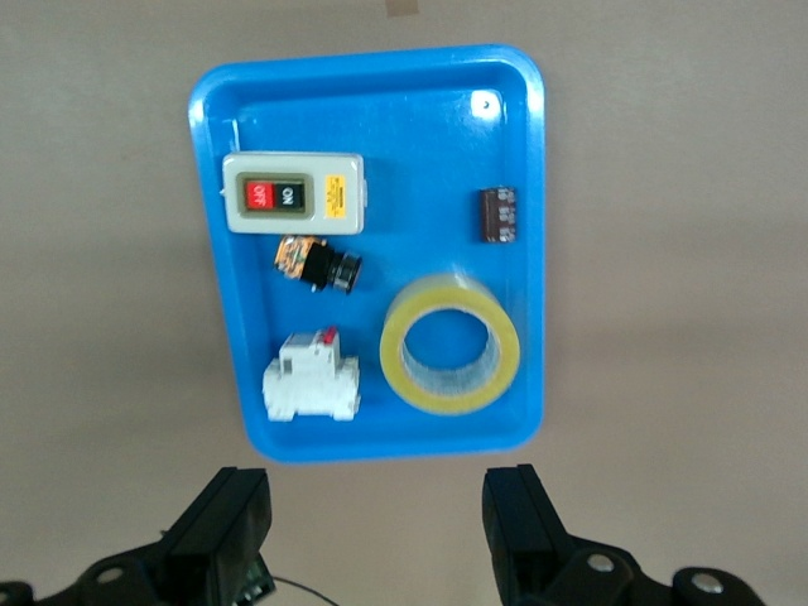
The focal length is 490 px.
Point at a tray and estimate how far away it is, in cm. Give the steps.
Pixel: (378, 119)
Edge pixels: (363, 55), (392, 457)
Size in pixels = √((392 − 363)² + (457 − 55)²) = 403 px
Real size ≈ 33.4 cm
Depth = focal length × real size / size in pixels = 490 × 33.4 / 403 = 40.6 cm
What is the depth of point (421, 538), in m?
0.507
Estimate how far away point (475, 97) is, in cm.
38.5
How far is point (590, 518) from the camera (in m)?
0.501
